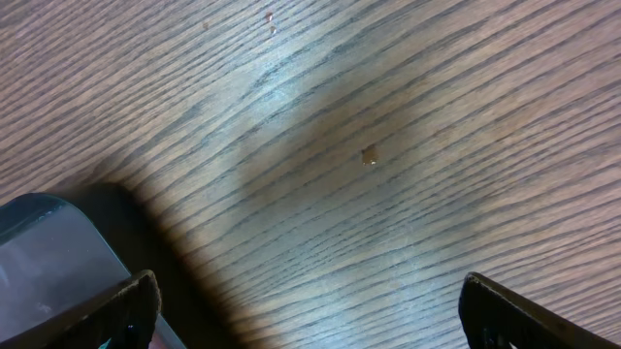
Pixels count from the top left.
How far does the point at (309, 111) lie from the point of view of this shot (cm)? 16.7 cm.
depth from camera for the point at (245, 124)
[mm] 170 mm.
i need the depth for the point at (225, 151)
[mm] 174 mm.
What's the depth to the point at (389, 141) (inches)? 6.7 in.
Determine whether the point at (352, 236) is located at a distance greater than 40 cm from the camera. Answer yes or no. No.
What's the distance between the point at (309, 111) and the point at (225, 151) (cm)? 5.1 cm.
